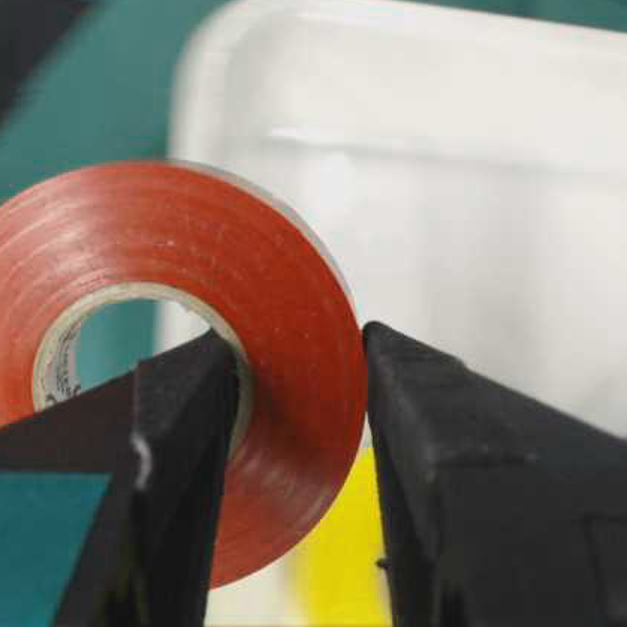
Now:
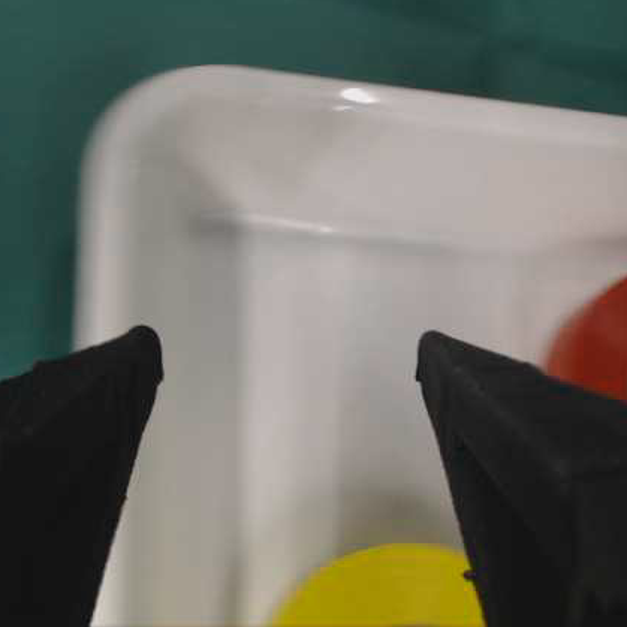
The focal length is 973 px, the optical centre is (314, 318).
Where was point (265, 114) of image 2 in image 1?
[332, 34]
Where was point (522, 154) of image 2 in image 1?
[562, 72]
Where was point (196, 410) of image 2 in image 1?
hidden
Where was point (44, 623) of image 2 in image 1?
on the gripper
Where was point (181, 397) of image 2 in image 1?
hidden
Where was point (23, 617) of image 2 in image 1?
on the gripper
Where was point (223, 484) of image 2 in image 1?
hidden
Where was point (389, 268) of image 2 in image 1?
[438, 179]
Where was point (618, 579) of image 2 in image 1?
on the gripper
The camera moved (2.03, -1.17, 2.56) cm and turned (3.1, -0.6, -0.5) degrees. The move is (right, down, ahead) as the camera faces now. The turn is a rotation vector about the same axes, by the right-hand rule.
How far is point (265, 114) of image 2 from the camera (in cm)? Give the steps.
In image 1: (332, 34)
Lens distortion: small
Corrected for the turn = (332, 34) rotated by (-3.1, 0.6, 0.5) degrees = (344, 90)
Disparity in x = 344 − 265 = 79 px
Pixels from centre = 344 − 314 = 30 px
Depth = (focal length × move right − pixels from centre × move ahead) ÷ disparity = (973 × 2.03 − 30 × 2.56) ÷ 79 = (1975.19 − 76.8) ÷ 79 = 1898.39 ÷ 79 = 24.0 cm
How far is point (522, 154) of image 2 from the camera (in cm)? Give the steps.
In image 1: (562, 72)
Lens distortion: small
Corrected for the turn = (562, 72) rotated by (-3.1, 0.6, 0.5) degrees = (572, 129)
Disparity in x = 572 − 522 = 50 px
Pixels from centre = 572 − 314 = 258 px
Depth = (focal length × move right − pixels from centre × move ahead) ÷ disparity = (973 × 2.03 − 258 × 2.56) ÷ 50 = (1975.19 − 660.48) ÷ 50 = 1314.71 ÷ 50 = 26.3 cm
